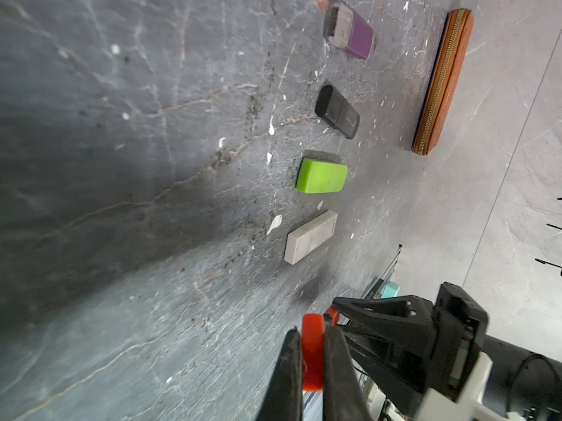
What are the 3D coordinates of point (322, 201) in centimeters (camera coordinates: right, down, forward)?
(3.0, -0.6, 19.4)

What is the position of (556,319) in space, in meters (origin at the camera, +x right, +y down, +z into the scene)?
(0.638, 0.237, 0.577)

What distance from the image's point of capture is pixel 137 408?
0.116 m

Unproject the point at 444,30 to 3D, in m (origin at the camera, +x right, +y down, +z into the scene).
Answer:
(0.225, -0.233, 0.339)

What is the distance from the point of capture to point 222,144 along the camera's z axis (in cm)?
10.2

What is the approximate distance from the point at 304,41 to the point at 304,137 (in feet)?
0.143

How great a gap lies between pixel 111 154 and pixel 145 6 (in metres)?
0.035

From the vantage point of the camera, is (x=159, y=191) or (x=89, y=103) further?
(x=159, y=191)

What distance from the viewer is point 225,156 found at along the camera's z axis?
10.6 centimetres

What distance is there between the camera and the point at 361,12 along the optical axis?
15.0 centimetres

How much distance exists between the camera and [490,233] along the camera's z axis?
24.98 inches

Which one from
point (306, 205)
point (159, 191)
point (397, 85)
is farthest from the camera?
point (397, 85)

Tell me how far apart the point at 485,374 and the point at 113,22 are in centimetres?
22.5

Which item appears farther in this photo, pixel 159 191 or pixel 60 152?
pixel 159 191

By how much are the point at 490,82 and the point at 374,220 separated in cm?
54.4

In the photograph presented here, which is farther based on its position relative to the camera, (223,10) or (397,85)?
(397,85)

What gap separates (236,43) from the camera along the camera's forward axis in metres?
0.091

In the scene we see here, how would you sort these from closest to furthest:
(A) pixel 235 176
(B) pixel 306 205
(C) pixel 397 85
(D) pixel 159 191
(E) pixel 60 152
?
1. (E) pixel 60 152
2. (D) pixel 159 191
3. (A) pixel 235 176
4. (B) pixel 306 205
5. (C) pixel 397 85

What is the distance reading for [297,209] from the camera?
168 mm

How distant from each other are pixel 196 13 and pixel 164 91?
0.023m

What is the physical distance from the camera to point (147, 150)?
0.268ft

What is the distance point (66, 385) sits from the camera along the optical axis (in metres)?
0.089

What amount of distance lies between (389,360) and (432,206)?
1.997ft
